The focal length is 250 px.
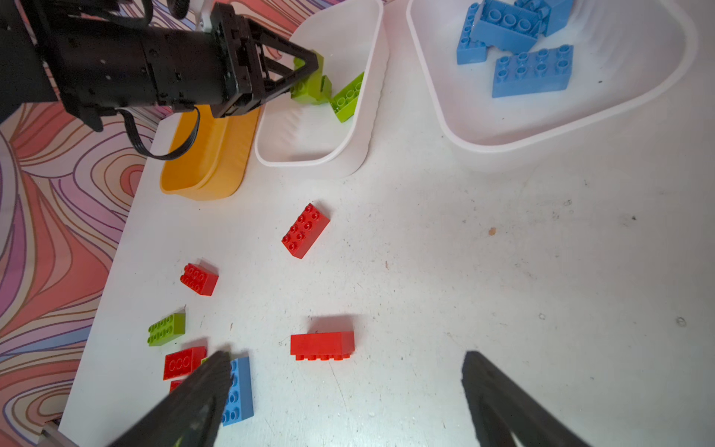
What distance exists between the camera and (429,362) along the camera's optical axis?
23.6cm

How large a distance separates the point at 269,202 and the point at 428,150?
0.249 meters

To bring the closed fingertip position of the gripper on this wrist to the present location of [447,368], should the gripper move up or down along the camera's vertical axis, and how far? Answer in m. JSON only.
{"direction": "down", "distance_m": 0.074}

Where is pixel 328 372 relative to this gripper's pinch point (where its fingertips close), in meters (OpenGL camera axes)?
(-0.015, -0.105, -0.183)

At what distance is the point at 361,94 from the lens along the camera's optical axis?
0.946 ft

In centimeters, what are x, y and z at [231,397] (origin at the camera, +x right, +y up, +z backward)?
(-13.4, -19.7, -30.2)

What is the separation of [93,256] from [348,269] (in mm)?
696

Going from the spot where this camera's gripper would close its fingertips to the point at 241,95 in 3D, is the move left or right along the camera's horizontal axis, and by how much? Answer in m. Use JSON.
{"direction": "left", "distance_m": 0.094}

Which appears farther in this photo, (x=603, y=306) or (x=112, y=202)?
(x=112, y=202)

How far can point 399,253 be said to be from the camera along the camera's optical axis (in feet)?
0.918

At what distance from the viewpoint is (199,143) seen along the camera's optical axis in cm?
52.9

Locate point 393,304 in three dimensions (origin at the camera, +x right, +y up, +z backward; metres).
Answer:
(0.053, -0.082, -0.267)

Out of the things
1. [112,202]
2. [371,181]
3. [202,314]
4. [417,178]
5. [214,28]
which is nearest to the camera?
[214,28]

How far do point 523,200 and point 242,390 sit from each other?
370 mm

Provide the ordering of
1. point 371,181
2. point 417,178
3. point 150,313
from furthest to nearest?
point 150,313 → point 371,181 → point 417,178

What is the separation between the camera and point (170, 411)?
65 mm

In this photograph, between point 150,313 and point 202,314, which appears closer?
point 202,314

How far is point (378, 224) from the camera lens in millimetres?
303

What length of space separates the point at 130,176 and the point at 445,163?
2.705 feet

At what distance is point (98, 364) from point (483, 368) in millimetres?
715

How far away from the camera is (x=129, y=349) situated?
1.529 ft

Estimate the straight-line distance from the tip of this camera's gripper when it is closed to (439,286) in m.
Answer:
0.185

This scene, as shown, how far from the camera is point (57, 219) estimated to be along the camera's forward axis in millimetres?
570

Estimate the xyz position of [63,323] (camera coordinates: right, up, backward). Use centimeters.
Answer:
(-63.1, -21.5, -56.5)

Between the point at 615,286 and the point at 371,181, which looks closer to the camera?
the point at 615,286

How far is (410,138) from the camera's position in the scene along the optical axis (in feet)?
1.039

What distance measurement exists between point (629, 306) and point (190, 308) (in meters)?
0.529
